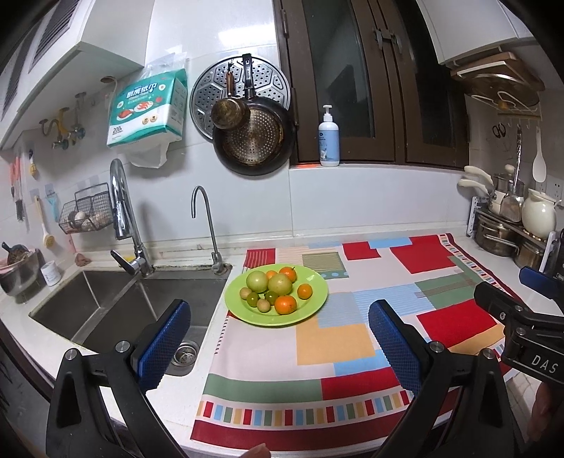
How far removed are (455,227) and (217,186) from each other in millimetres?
884

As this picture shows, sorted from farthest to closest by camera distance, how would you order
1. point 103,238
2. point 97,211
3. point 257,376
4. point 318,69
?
point 103,238
point 97,211
point 318,69
point 257,376

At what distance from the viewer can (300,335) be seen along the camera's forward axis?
14.00 inches

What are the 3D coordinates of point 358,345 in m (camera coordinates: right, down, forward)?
(0.133, 0.178, 0.316)

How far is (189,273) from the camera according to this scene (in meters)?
0.62

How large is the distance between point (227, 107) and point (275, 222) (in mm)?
366

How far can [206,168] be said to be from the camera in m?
0.60

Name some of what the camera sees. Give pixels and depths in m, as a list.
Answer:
- lime-green plate (313,303): 0.413 m
- steel sink (116,303): 0.483 m

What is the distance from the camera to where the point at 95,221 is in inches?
22.31

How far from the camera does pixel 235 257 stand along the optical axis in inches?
26.47

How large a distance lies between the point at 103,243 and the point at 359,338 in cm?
99.9

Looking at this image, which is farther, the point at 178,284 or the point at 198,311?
the point at 178,284

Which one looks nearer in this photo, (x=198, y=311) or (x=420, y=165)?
(x=198, y=311)

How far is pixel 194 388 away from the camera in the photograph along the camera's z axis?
0.26 meters

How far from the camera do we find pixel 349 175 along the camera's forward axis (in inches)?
23.74

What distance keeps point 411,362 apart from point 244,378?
0.943 ft

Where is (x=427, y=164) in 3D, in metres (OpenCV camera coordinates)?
(0.548, -0.278, 0.634)

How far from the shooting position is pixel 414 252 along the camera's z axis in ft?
1.90
